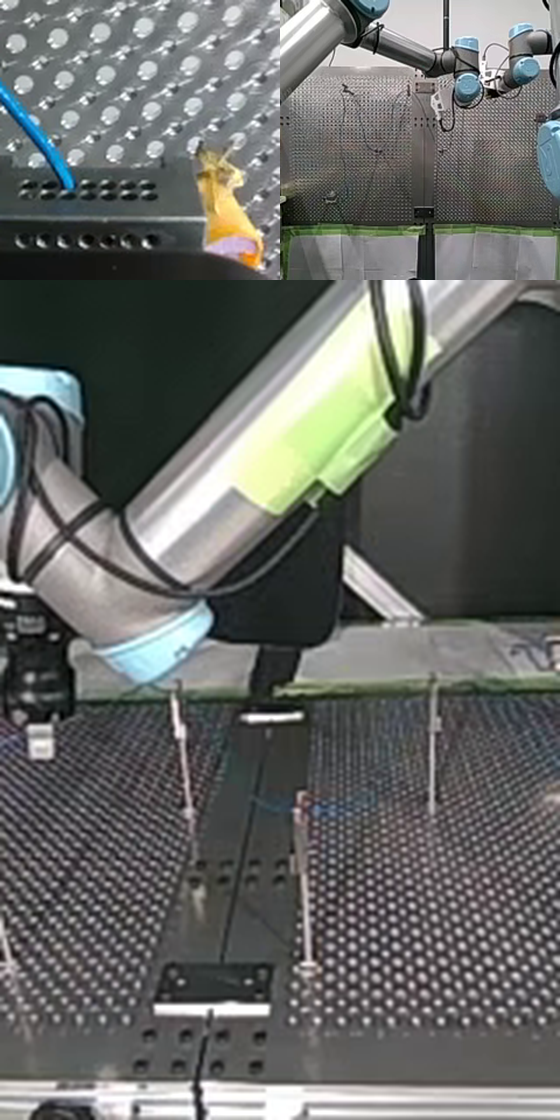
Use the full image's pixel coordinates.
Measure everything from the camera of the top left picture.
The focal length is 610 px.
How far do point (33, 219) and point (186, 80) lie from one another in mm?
224

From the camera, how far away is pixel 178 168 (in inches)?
4.74

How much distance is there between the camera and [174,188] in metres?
0.12

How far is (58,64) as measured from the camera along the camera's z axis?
0.32 metres

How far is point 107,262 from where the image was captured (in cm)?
8.8

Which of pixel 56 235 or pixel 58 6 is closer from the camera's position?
pixel 56 235

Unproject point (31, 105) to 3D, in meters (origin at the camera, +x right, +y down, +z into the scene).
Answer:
(-0.058, -0.019, 0.327)

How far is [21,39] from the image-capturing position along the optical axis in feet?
1.03

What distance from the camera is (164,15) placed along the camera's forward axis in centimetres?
31.0

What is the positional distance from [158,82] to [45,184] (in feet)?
0.70

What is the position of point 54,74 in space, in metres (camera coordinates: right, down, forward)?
(-0.045, -0.034, 0.320)

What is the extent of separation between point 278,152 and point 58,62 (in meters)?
0.13

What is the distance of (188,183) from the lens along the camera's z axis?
116mm

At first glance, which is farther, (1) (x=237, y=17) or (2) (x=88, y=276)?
(1) (x=237, y=17)

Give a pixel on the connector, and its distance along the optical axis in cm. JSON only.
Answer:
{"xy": [95, 213], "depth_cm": 10.8}

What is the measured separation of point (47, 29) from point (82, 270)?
242 millimetres

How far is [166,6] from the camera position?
1.014 ft

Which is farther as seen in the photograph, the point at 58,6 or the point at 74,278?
the point at 58,6
